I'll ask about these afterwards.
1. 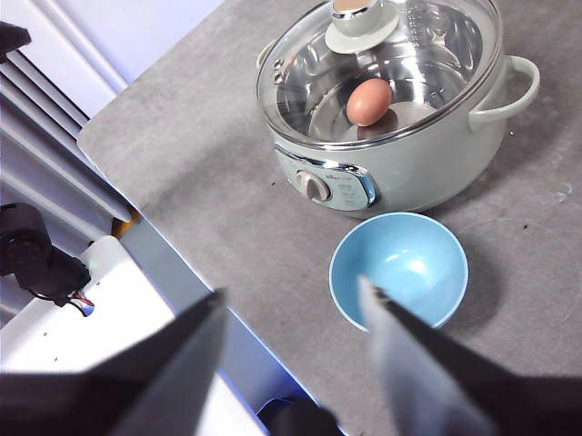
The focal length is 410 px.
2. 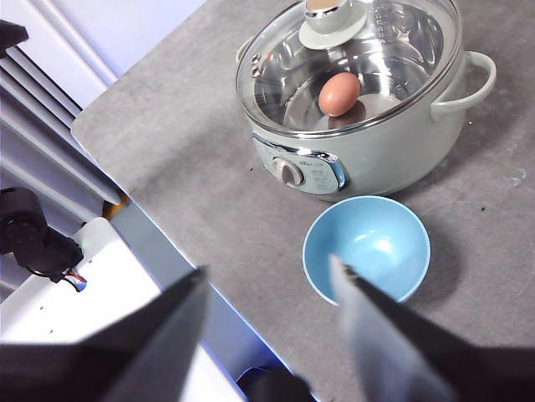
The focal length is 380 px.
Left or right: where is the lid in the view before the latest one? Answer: Right.
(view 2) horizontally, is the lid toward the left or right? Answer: Right.
